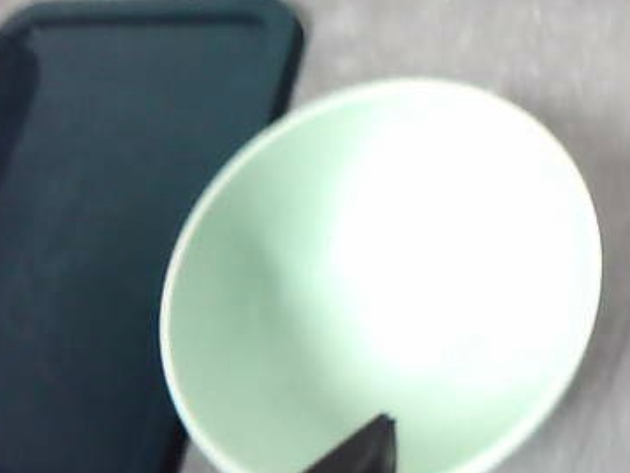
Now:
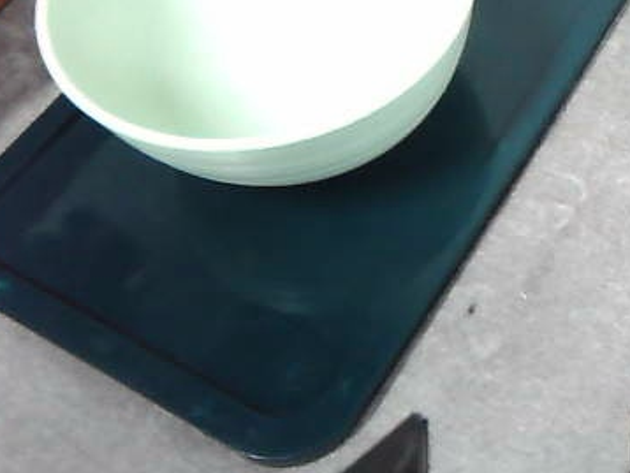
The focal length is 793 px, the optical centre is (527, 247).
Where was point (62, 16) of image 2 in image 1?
out of view
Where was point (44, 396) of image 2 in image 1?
out of view
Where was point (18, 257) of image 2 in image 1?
out of view
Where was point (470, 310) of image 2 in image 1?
hidden
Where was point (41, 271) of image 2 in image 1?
out of view
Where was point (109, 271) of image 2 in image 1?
out of view
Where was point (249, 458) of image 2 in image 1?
out of view
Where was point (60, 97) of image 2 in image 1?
out of view
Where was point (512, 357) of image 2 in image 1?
hidden
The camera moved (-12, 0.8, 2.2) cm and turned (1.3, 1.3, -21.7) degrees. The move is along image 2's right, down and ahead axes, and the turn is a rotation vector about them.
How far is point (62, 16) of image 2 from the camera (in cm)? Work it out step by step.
In image 1: out of view, so can't triangulate
Estimated depth ≈ 23.6 cm
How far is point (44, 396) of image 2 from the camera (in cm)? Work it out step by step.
In image 1: out of view, so can't triangulate
Estimated depth ≈ 24.6 cm
